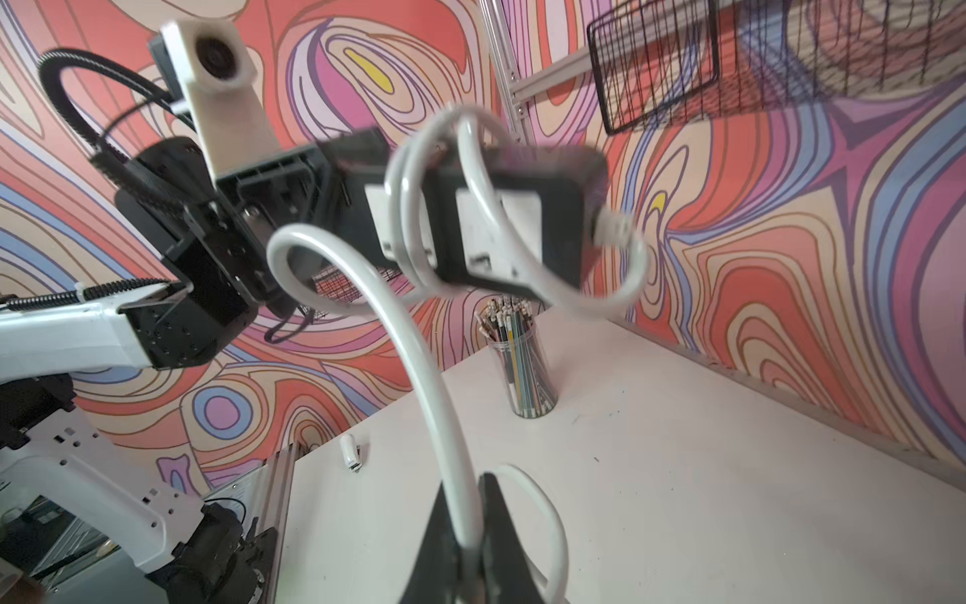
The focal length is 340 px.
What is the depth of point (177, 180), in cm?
23.8
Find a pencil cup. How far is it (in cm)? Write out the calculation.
Position in the image: (518, 355)
Edge pixels: (505, 380), (547, 367)
Apparent size = √((547 - 505)² + (380 - 367)²) = 44 px
Physical size ≈ 7.1 cm
Distance from the camera = focal length × physical size / apparent size = 340 × 7.1 / 44 = 54.9 cm
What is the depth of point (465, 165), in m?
0.120
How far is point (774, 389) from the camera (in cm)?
47.7
